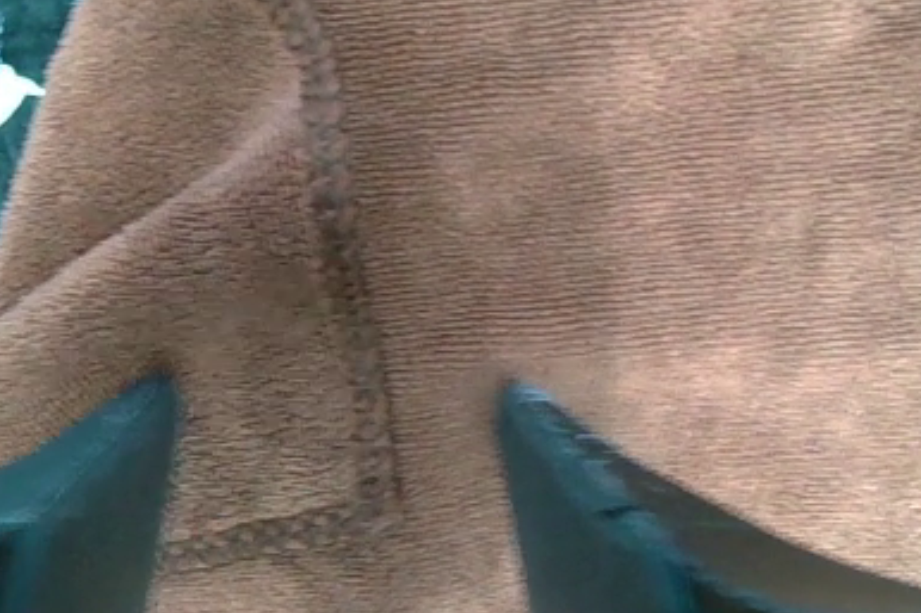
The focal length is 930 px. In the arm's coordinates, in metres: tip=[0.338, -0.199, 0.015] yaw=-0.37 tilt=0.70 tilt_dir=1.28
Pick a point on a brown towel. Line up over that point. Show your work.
Brown towel: pixel (645, 70)
Spot straight below the gripper: (337, 413)
Offset right in the image ~ 0.046 m
Offset up in the image ~ 0.054 m
Image right, in the arm's axes = (cos(yaw), sin(yaw)) = (cos(-0.37), sin(-0.37)) = (0.932, -0.362)
Image up, in the arm's axes = (-sin(yaw), cos(yaw)) = (0.362, 0.932)
Move = offset right * image right + offset up * image up = 0.046 * (0.932, -0.362) + 0.054 * (0.362, 0.932) = (0.062, 0.034) m
Goal = tip + move = (0.338, -0.199) + (0.062, 0.034) = (0.400, -0.165) m
Distance to move = sqrt(0.062**2 + 0.034**2) = 0.071 m
Lined up before the move (within 0.02 m)? 0.071 >= 0.02, so no
